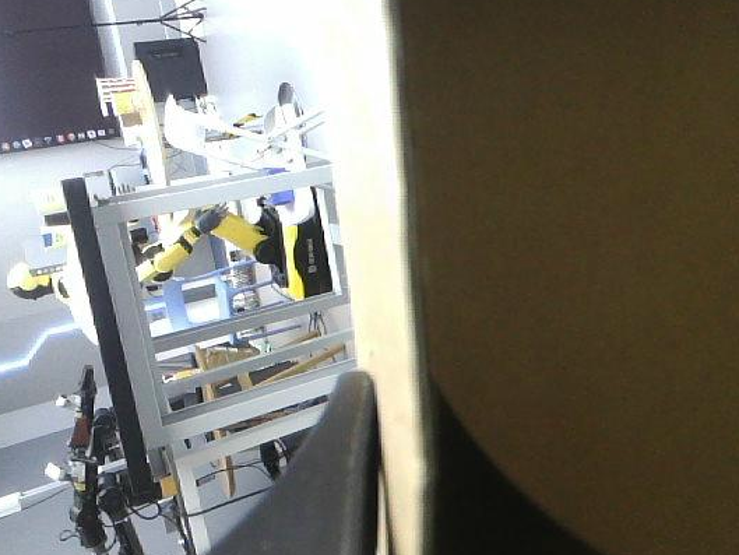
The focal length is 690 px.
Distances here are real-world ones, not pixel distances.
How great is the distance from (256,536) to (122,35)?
5.280 meters

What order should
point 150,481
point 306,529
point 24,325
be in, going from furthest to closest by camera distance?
point 24,325
point 150,481
point 306,529

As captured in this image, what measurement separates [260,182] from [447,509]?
188.2cm

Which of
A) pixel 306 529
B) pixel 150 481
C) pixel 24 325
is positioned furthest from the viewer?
pixel 24 325

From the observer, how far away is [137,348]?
2098mm

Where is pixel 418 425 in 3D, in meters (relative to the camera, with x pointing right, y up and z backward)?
(0.007, -0.020, -0.093)

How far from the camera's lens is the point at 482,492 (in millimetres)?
79

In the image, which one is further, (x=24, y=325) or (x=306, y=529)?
(x=24, y=325)

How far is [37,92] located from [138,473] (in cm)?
350.6

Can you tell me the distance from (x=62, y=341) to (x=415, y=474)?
212.65 inches

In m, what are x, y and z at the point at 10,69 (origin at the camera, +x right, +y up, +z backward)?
(-2.394, 1.395, -4.621)

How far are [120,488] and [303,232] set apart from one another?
126.0 cm

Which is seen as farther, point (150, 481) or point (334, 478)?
point (150, 481)

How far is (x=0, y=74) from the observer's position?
4.607 metres

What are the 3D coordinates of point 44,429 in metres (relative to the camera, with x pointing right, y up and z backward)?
(-2.235, -1.042, -4.902)

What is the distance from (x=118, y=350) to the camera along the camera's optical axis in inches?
81.68

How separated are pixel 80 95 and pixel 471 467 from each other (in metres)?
5.260

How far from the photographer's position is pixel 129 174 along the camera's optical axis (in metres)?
4.956

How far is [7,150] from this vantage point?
15.442 ft

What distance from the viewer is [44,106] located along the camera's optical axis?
471.7cm

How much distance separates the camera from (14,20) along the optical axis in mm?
4579

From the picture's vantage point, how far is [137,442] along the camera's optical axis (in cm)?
214.0
